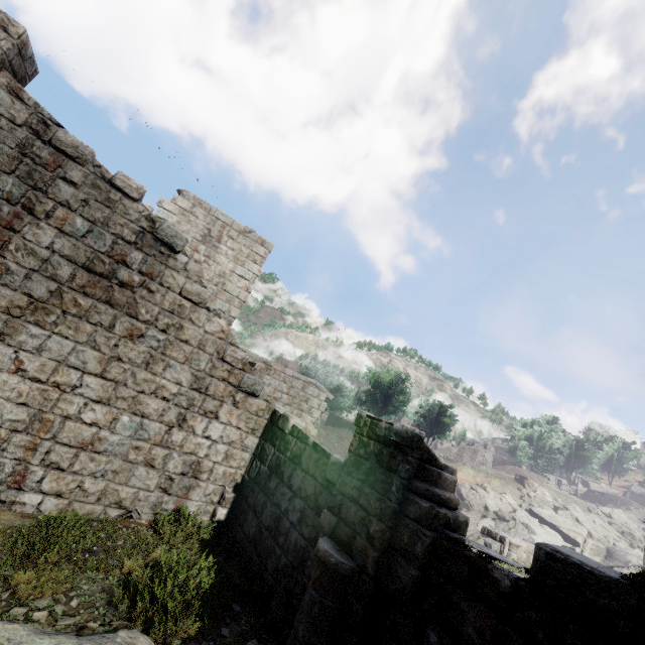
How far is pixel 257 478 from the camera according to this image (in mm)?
8117

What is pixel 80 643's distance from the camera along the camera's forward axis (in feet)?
11.7

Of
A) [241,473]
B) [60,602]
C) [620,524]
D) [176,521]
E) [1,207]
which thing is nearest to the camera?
[60,602]

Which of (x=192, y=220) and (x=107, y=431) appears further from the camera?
(x=192, y=220)

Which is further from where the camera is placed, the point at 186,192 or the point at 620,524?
the point at 620,524

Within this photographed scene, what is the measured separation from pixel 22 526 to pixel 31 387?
2467mm

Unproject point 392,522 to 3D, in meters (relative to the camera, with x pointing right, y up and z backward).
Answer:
(0.99, -2.83, -4.56)

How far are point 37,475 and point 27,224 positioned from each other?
16.2 ft

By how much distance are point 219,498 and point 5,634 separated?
205 inches

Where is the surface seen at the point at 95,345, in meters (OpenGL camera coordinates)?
(-4.85, -0.48, -6.88)

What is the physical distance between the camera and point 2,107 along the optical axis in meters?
6.22

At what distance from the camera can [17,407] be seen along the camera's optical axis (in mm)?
6180

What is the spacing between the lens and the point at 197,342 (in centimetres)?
808

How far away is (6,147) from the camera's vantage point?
6223 mm

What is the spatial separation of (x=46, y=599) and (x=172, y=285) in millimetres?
5766

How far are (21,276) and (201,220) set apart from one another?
7507 mm

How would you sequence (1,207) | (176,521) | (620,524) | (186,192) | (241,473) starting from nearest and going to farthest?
1. (1,207)
2. (176,521)
3. (241,473)
4. (186,192)
5. (620,524)

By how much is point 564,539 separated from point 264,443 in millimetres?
51351

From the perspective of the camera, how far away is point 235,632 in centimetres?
508

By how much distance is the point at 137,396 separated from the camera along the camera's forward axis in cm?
730

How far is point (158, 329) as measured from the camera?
7.59 m

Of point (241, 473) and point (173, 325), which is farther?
point (241, 473)

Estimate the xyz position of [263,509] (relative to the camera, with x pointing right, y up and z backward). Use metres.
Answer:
(-1.34, -4.25, -7.33)
